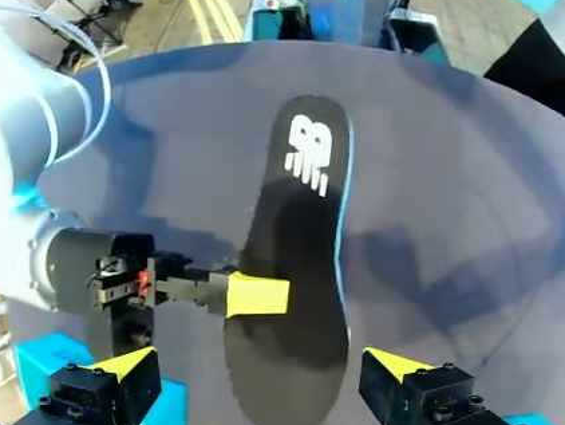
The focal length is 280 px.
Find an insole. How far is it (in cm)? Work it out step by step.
Position in the image: (287, 359)
Edge pixels: (239, 266), (337, 267)
Size in pixels = sqrt((337 - 239)**2 + (267 - 266)**2) = 98 px
Physical size ~ 6.5 cm
Distance from the camera = focal length * physical size / size in pixels = 280 * 6.5 / 98 = 18.6 cm
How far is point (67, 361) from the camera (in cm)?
42.7
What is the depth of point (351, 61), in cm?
39.1
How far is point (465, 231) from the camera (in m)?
0.362
